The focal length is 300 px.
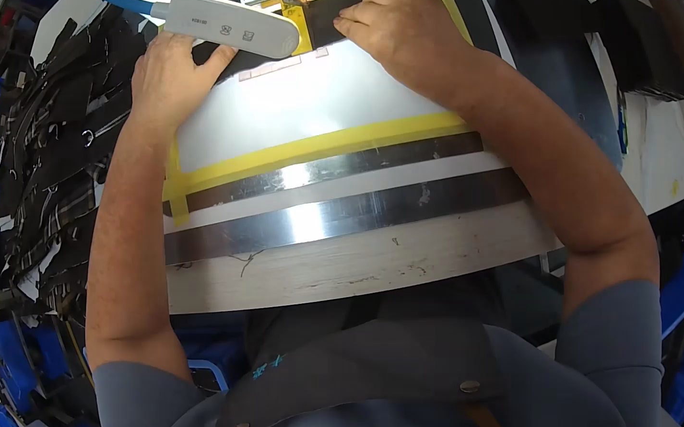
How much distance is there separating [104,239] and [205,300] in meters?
0.15

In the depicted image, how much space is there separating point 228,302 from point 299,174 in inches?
6.60

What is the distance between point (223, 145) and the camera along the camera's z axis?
0.29 meters

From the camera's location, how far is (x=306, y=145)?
0.28 m

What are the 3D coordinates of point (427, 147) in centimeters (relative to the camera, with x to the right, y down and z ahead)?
(8.3, -6.3, 27.1)

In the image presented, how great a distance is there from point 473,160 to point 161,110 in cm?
29.3

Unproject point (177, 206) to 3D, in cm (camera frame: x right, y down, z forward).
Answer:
(-18.5, -0.9, 29.6)

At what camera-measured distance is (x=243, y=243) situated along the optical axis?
0.35m

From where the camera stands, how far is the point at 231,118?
284 millimetres

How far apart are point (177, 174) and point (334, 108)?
18.7cm

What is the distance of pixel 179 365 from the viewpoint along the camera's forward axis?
233 mm

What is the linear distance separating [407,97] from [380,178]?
0.09 m

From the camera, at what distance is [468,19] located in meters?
0.25

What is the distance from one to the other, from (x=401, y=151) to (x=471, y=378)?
206 millimetres

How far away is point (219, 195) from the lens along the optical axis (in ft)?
0.95

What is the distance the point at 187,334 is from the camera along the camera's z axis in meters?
0.61

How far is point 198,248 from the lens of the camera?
1.140 feet

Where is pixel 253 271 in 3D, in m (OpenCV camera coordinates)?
(-0.095, 0.063, 0.304)
